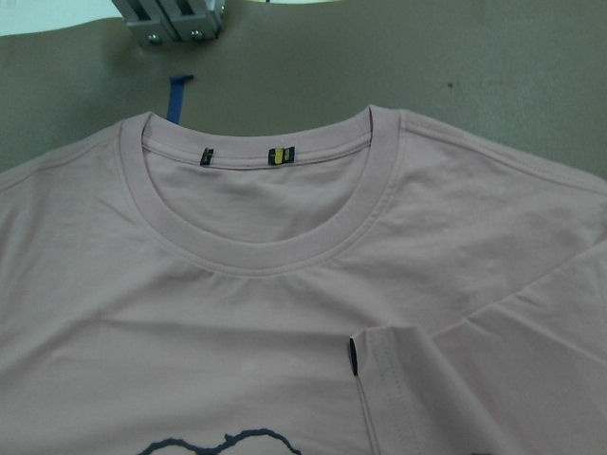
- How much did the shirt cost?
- I can't tell what the shirt cost from the photo.
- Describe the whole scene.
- A light pinkish shirt with a round neckline is laid out on a dull grey-green surface, with one sleeve folded over its front. Part of a dark wavy design shows at the bottom of the picture. A metal gripper reaches in from the top, near a small piece of blue tape.
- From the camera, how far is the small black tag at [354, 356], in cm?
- 23.3 centimeters
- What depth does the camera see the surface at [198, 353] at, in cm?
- 24.9 centimeters
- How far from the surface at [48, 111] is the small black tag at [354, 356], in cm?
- 28.2 centimeters
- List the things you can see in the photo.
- A pale pink shirt, a grey-green surface, a small strip of blue tape and part of a metal gripper are in view.
